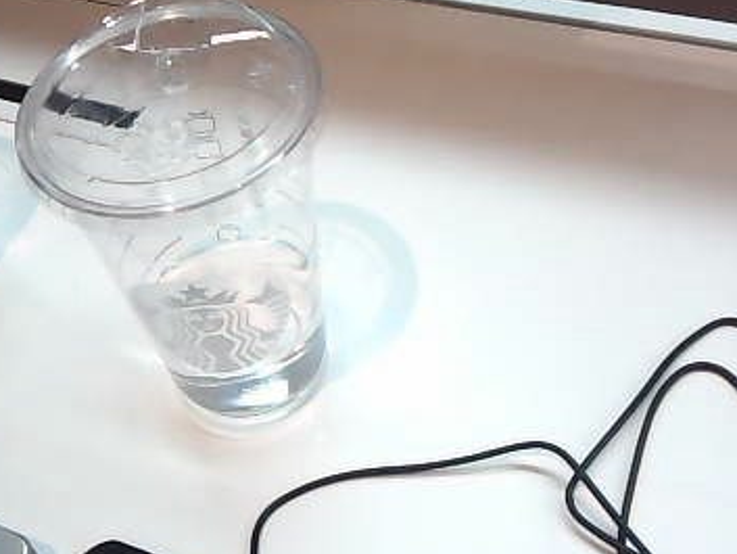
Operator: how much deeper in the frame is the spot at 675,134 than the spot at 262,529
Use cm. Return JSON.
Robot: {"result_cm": 11.3}
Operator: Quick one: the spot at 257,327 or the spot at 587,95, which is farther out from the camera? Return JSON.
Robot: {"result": "spot at 587,95"}
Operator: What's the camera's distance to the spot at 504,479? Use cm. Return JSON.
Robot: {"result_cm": 36.0}
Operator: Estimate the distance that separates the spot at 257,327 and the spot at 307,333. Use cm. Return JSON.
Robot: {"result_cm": 3.4}
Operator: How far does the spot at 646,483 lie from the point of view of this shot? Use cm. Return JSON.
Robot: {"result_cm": 35.5}
